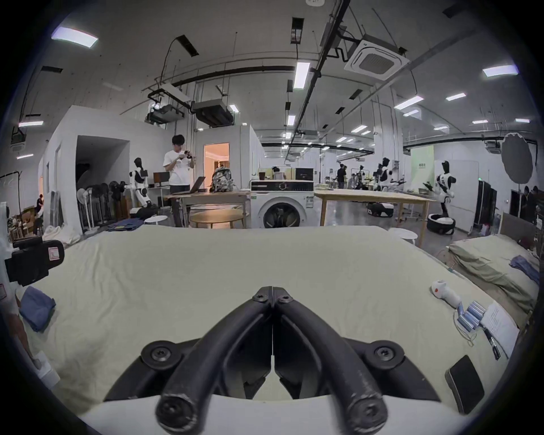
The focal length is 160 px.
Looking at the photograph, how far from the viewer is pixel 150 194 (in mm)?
4455

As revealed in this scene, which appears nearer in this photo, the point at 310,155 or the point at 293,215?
the point at 293,215

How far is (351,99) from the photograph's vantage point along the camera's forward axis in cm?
601.8

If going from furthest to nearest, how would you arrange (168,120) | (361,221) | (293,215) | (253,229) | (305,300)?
(168,120) > (361,221) > (293,215) > (253,229) > (305,300)

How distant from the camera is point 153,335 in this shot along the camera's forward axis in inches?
8.99

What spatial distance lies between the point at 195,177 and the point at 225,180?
17.956ft

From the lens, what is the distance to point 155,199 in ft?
15.18

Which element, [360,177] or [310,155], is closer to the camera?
[360,177]

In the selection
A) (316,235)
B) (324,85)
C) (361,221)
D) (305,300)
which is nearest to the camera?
(305,300)

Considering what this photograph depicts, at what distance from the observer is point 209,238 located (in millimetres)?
827

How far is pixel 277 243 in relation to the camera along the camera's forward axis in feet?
2.50

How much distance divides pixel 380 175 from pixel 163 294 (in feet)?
15.29

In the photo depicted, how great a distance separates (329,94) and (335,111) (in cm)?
149.9

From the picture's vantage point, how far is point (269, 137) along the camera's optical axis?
8153mm

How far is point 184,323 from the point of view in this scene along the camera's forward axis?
0.29 m

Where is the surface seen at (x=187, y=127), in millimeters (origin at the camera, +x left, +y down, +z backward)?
(3295, -3522, -5119)

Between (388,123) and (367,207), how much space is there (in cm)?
411.9

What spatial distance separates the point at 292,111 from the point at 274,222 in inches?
333.99

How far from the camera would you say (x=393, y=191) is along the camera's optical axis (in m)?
3.46

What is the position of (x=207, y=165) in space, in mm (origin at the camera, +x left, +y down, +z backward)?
(2800, -2276, -6426)

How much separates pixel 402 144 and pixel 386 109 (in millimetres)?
1610

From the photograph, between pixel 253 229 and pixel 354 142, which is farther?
pixel 354 142

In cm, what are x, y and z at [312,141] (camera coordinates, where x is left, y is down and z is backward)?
(-219.3, -412.5, -794.6)
